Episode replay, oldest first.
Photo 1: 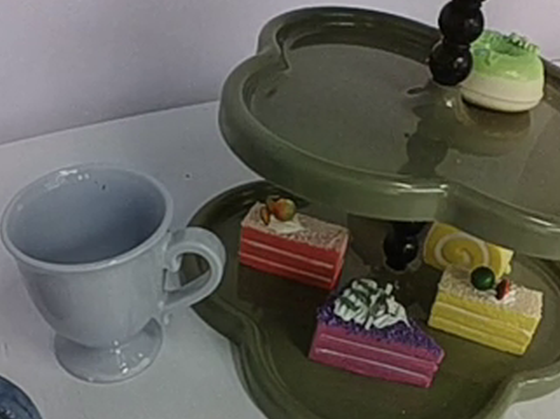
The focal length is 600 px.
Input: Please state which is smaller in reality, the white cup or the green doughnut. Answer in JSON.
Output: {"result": "green doughnut"}
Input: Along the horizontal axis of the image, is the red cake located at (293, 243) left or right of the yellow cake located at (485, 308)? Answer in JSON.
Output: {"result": "left"}
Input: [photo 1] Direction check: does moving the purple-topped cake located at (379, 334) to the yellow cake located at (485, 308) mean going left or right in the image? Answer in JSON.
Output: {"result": "right"}
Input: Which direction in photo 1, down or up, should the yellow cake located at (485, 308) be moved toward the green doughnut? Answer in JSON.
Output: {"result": "up"}
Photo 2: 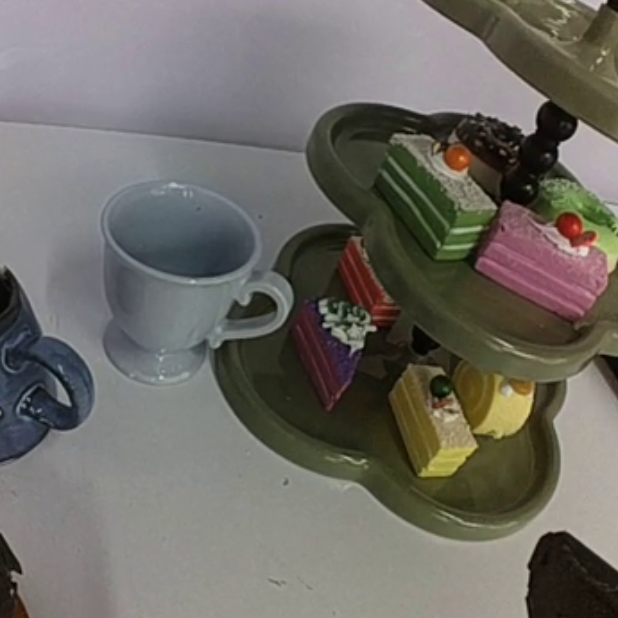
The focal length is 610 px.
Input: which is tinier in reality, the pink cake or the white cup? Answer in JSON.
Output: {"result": "pink cake"}
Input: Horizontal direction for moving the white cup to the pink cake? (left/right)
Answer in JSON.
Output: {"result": "right"}
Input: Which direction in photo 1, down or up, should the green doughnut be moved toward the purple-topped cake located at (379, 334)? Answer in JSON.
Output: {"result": "down"}
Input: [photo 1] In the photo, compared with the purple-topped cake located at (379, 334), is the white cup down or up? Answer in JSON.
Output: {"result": "up"}
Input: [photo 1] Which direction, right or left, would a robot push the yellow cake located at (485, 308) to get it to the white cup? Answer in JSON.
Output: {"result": "left"}
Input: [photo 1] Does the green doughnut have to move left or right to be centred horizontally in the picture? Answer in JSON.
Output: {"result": "left"}
